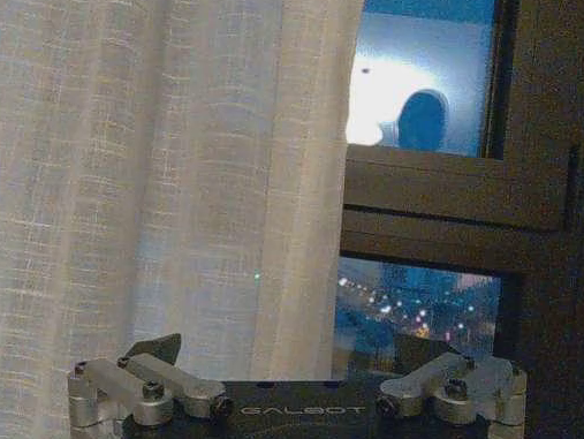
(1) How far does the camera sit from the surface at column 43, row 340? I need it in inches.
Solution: 11.7 in
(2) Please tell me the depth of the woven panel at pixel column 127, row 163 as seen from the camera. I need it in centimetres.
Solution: 32.7 cm
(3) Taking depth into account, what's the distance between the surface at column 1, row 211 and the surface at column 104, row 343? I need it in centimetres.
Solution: 12.5 cm
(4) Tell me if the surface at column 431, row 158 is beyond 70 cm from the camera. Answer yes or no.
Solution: no
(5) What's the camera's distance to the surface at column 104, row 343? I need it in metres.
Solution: 0.307 m
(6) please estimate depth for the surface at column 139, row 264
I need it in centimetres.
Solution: 33.6 cm
